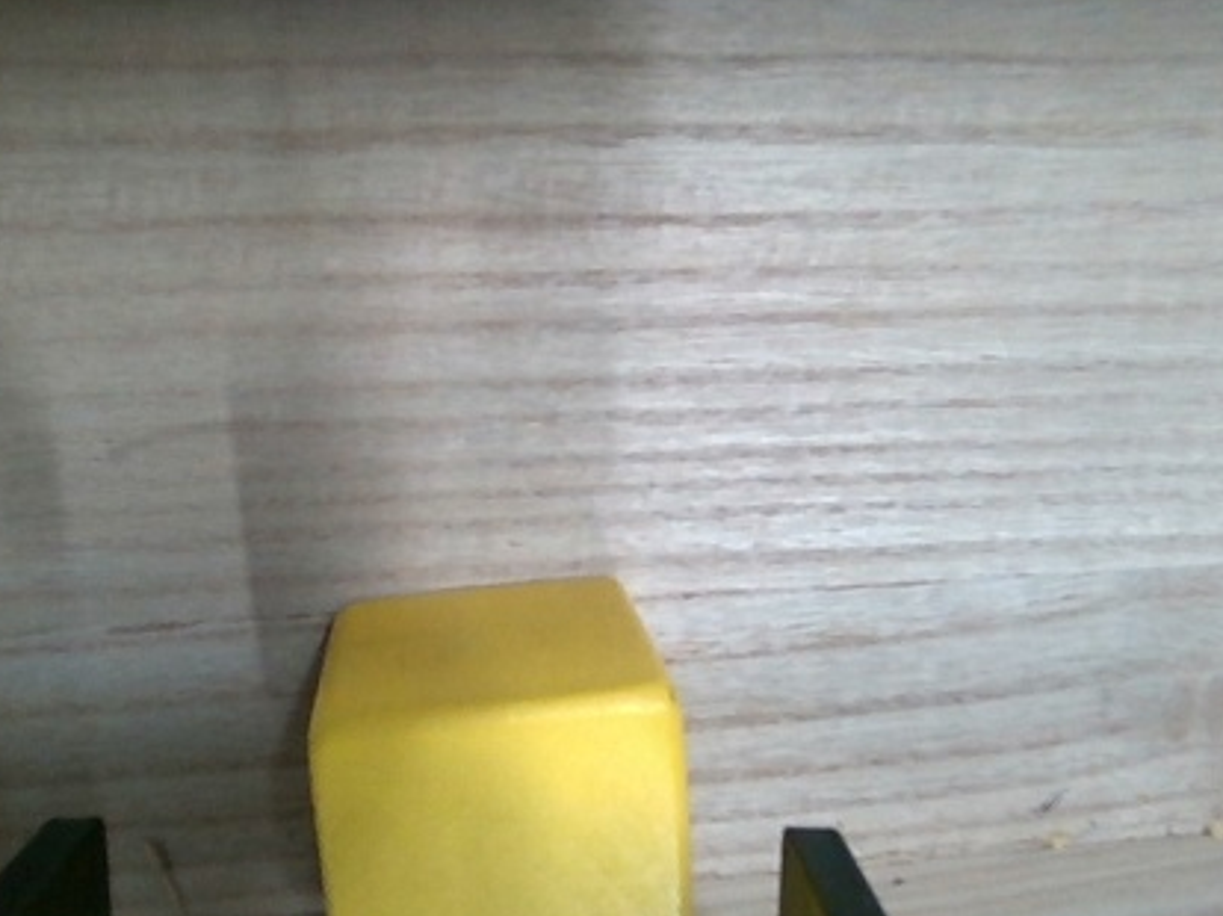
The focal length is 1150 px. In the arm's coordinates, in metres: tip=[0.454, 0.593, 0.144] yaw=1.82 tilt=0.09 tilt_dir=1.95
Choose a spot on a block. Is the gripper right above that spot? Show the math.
Block: at (503, 811)
Going straight down, the gripper lands at: (455, 855)
Offset right in the image ≈ 0.005 m
Offset up in the image ≈ 0.013 m
Image right, in the arm's axes = (cos(yaw), sin(yaw)) = (cos(1.82), sin(1.82)) = (-0.247, 0.969)
Image up, in the arm's axes = (-sin(yaw), cos(yaw)) = (-0.969, -0.247)
Move = offset right × image right + offset up × image up = 0.005 × (-0.247, 0.969) + 0.013 × (-0.969, -0.247) = (-0.014, 0.002) m
New position = tip + move = (0.454, 0.593) + (-0.014, 0.002) = (0.440, 0.595) m
Distance to move = √((-0.014)² + 0.002²) = 0.014 m
Lined up (within 0.02 m)? 0.014 < 0.02, so yes
